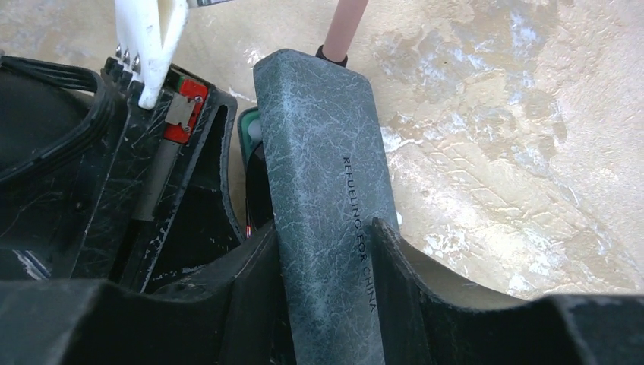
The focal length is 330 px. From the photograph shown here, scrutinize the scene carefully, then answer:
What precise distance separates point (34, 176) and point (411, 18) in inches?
7.81

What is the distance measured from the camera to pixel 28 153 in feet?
0.29

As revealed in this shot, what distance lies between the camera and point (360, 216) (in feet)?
0.47

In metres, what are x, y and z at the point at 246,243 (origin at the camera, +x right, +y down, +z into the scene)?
(-0.027, 0.019, 0.110)

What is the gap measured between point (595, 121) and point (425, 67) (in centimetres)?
10.0

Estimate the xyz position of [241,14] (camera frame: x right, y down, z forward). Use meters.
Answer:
(-0.056, -0.111, 0.212)

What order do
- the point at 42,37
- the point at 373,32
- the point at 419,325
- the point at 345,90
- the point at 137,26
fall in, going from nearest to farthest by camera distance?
the point at 419,325 → the point at 137,26 → the point at 345,90 → the point at 373,32 → the point at 42,37

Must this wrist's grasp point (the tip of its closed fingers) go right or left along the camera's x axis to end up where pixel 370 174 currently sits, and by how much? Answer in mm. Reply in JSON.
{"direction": "right", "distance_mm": 22}

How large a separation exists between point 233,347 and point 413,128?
159 millimetres

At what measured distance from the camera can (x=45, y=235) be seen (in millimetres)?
99

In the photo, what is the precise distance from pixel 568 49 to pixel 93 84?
0.23 meters

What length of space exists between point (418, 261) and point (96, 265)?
0.10m

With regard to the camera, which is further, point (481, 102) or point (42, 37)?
point (42, 37)

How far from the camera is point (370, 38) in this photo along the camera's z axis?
0.661ft

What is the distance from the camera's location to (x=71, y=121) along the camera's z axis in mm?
99

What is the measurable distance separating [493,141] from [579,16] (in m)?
0.09

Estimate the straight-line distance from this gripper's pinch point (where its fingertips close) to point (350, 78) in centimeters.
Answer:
7.9

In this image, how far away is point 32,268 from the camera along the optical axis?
0.685ft

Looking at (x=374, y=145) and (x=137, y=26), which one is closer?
(x=137, y=26)

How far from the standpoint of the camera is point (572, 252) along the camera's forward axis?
18.3 cm

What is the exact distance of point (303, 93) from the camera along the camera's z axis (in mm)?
134

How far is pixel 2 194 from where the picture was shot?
88 millimetres

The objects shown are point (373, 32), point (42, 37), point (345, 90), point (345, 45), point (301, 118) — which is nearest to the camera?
point (301, 118)

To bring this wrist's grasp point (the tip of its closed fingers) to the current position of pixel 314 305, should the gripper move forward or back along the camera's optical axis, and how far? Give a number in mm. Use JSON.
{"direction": "back", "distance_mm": 30}

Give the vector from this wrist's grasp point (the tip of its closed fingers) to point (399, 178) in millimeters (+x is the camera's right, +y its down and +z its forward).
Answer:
(44, -31, 47)

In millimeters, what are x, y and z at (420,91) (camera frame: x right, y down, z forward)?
(55, -57, 197)

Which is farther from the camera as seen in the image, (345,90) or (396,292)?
(345,90)
